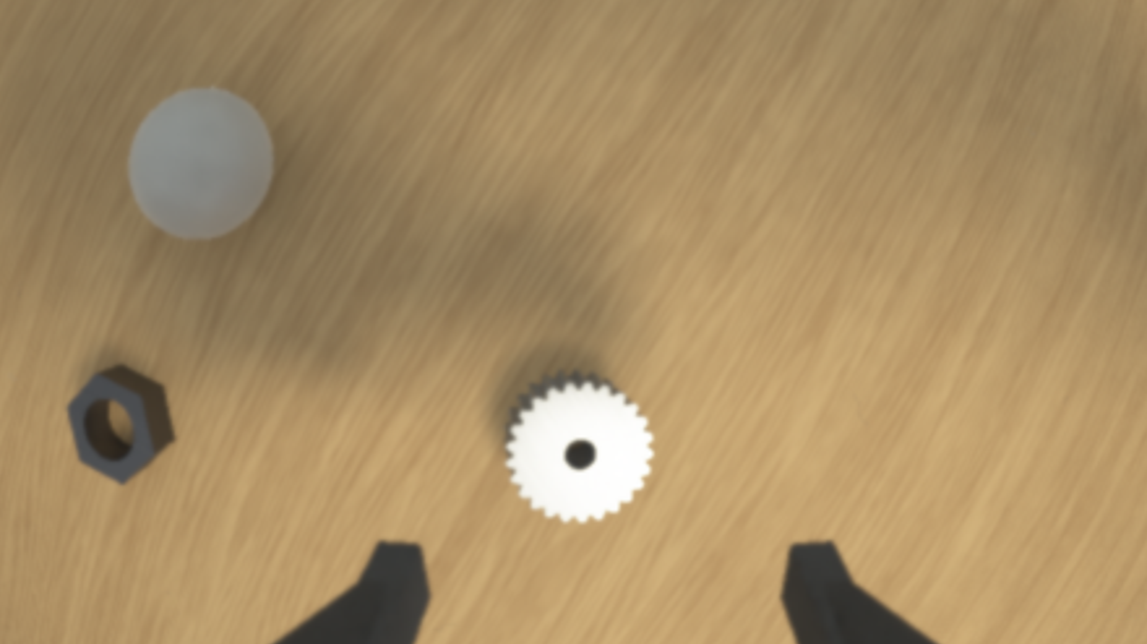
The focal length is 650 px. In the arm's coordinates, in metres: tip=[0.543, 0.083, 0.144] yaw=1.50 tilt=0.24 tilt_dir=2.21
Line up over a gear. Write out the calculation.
Gear: pixel (585, 465)
Going straight down, the gripper lands at: (564, 469)
Error right in the image ≈ 0.006 m
Error up in the image ≈ -0.002 m
Image right, in the arm's axes = (cos(yaw), sin(yaw)) = (cos(1.50), sin(1.50)) = (0.071, 0.997)
Image up, in the arm's axes = (-sin(yaw), cos(yaw)) = (-0.997, 0.071)
Move = error right * image right + error up * image up = 0.006 * (0.071, 0.997) + (-0.002) * (-0.997, 0.071) = (0.002, 0.006) m
New position = tip + move = (0.543, 0.083) + (0.002, 0.006) = (0.545, 0.089) m
Length of the move = sqrt(0.002^2 + 0.006^2) = 0.006 m
Lined up before moving (within 0.02 m)? 0.006 < 0.02, so yes
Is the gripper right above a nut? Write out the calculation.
Nut: pixel (102, 434)
Going straight down, the gripper lands at: (564, 469)
Error right in the image ≈ -0.155 m
Error up in the image ≈ 0.007 m
Image right, in the arm's axes = (cos(yaw), sin(yaw)) = (cos(1.50), sin(1.50)) = (0.071, 0.997)
Image up, in the arm's axes = (-sin(yaw), cos(yaw)) = (-0.997, 0.071)
Move = error right * image right + error up * image up = -0.155 * (0.071, 0.997) + 0.007 * (-0.997, 0.071) = (-0.018, -0.154) m
New position = tip + move = (0.543, 0.083) + (-0.018, -0.154) = (0.525, -0.071) m
Length of the move = sqrt((-0.018)^2 + (-0.154)^2) = 0.155 m
Lined up (within 0.02 m)? 0.155 >= 0.02, so no
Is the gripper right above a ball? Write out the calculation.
Ball: pixel (202, 162)
Going straight down, the gripper lands at: (564, 469)
Error right in the image ≈ -0.094 m
Error up in the image ≈ 0.087 m
Image right, in the arm's axes = (cos(yaw), sin(yaw)) = (cos(1.50), sin(1.50)) = (0.071, 0.997)
Image up, in the arm's axes = (-sin(yaw), cos(yaw)) = (-0.997, 0.071)
Move = error right * image right + error up * image up = -0.094 * (0.071, 0.997) + 0.087 * (-0.997, 0.071) = (-0.093, -0.088) m
New position = tip + move = (0.543, 0.083) + (-0.093, -0.088) = (0.450, -0.005) m
Length of the move = sqrt((-0.093)^2 + (-0.088)^2) = 0.128 m
Lined up (within 0.02 m)? 0.128 >= 0.02, so no
